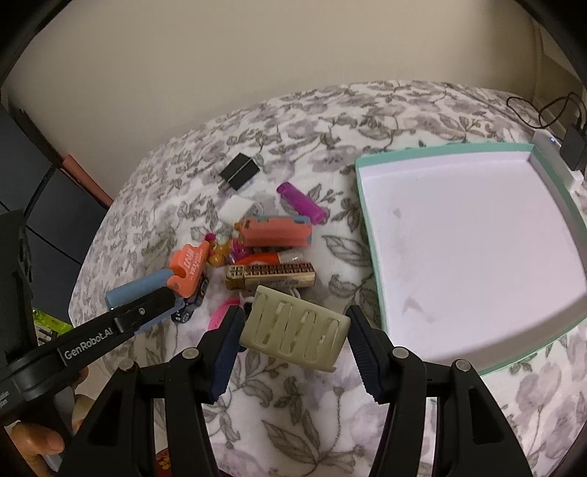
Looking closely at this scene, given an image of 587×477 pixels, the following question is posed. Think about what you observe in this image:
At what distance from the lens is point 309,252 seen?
232mm

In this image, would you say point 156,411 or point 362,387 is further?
point 156,411

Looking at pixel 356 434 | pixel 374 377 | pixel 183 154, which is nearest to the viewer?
pixel 374 377

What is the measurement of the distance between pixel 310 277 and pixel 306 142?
0.228m

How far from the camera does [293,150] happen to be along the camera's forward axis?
326mm

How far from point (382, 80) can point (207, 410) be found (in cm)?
64.1

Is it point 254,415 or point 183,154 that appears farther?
point 183,154

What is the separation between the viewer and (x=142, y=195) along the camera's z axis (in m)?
0.496

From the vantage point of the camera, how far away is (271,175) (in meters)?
0.315

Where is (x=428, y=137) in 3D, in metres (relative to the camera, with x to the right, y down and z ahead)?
(0.185, -0.157, 0.237)

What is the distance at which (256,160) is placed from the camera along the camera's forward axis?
1.138 ft

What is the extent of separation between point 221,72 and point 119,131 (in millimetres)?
626

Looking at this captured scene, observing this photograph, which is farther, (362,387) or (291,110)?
(291,110)

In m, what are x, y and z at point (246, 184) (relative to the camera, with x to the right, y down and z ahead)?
(-0.069, -0.102, 0.326)

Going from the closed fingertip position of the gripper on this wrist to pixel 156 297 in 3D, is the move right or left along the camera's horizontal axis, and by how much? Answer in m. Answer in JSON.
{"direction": "left", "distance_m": 0.104}

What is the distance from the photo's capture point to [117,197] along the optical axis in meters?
0.615

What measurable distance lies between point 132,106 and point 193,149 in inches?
18.08

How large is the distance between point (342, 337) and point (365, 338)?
1.6 cm

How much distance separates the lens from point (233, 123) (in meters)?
0.478

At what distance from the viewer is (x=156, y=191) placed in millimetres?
465

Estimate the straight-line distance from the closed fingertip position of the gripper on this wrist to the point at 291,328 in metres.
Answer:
0.026

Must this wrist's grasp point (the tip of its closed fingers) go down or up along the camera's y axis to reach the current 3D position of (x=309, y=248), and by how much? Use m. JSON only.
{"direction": "up", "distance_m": 0.041}

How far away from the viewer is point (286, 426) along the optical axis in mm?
153

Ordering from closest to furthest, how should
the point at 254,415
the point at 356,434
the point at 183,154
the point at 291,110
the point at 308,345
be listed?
the point at 308,345 < the point at 356,434 < the point at 254,415 < the point at 291,110 < the point at 183,154

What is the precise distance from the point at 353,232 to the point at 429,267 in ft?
0.279

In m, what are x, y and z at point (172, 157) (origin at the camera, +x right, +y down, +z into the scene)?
(-0.341, -0.268, 0.533)

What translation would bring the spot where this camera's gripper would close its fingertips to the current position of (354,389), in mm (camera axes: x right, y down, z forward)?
(50, 75, 25)
